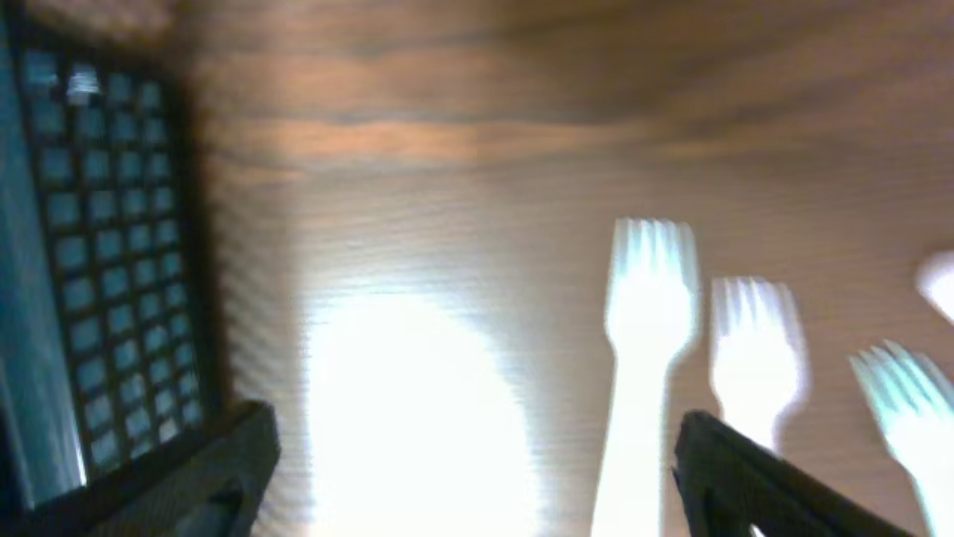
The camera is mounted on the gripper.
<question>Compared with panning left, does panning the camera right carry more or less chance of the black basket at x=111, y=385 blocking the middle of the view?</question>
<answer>less</answer>
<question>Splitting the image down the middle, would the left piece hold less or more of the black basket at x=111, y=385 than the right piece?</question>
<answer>more</answer>
